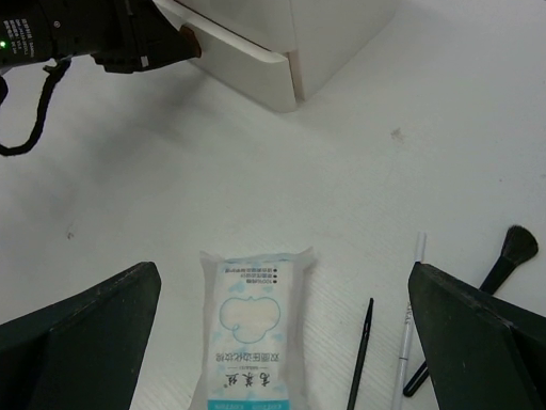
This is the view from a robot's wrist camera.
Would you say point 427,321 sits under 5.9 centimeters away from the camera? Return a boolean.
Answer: false
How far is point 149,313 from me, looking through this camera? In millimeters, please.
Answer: Roughly 141 millimeters from the viewpoint.
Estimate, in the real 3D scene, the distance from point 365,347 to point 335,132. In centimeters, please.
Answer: That's roughly 21.9 centimeters.
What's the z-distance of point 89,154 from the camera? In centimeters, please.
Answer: Roughly 48.6 centimeters from the viewpoint.
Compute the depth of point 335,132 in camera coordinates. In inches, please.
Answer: Close to 17.5 inches.
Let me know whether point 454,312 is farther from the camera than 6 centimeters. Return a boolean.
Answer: true
